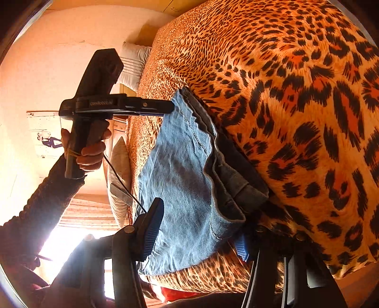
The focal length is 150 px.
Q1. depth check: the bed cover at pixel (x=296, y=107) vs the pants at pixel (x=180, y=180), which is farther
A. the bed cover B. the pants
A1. B.

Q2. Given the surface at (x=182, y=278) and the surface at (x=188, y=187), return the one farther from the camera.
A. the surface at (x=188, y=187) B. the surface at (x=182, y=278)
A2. B.

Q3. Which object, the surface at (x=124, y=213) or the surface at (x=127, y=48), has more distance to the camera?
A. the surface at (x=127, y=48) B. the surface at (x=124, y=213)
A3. A.

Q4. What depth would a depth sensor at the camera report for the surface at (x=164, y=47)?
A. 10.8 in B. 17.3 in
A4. B.

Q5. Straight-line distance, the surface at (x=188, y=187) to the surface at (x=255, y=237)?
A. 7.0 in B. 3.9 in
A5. B.

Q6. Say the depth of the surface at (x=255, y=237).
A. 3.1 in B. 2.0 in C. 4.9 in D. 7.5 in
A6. A.

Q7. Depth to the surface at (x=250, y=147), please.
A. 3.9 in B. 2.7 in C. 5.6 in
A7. A.

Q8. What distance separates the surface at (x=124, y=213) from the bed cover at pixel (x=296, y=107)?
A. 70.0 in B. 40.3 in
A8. B.

